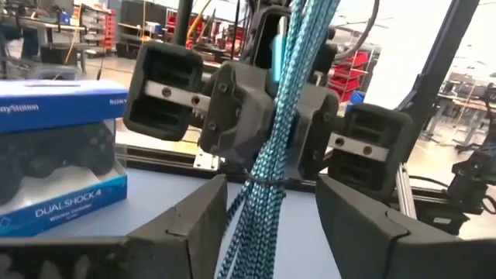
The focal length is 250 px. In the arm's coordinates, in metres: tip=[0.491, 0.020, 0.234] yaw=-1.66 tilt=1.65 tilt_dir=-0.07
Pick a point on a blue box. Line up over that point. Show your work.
Blue box: pixel (64, 177)
Where the gripper would land: (273, 186)
Offset right in the picture ≈ -0.267 m
Offset up in the picture ≈ 0.244 m
Picture right, in the arm's axes = (cos(yaw), sin(yaw)) = (cos(-1.66), sin(-1.66)) = (-0.089, -0.996)
Picture up, in the arm's axes = (-sin(yaw), cos(yaw)) = (0.996, -0.089)
Move = offset right × picture right + offset up × picture up = -0.267 × (-0.089, -0.996) + 0.244 × (0.996, -0.089) = (0.267, 0.244) m
New position = tip + move = (0.491, 0.020) + (0.267, 0.244) = (0.758, 0.264) m
Distance to move = √(0.267² + 0.244²) = 0.362 m
Lined up already (within 0.02 m)? 0.362 ≥ 0.02, so no
